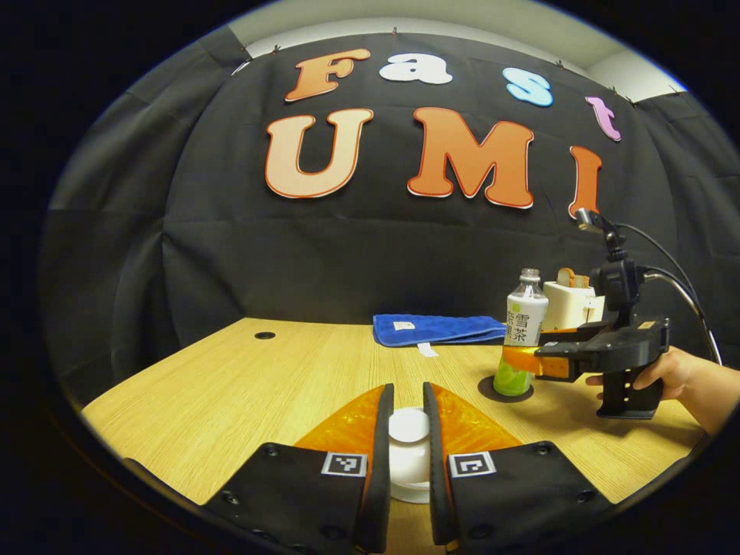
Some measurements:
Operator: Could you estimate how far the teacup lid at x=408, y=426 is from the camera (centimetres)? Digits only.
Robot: 9.8
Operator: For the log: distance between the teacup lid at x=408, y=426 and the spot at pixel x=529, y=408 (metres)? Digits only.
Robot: 0.282
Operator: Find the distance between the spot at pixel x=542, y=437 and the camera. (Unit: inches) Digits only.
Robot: 7.0
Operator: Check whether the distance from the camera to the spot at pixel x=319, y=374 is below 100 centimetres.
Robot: Yes.
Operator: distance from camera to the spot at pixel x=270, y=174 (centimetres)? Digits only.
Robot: 60.4
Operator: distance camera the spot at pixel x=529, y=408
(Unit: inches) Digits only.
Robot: 9.7
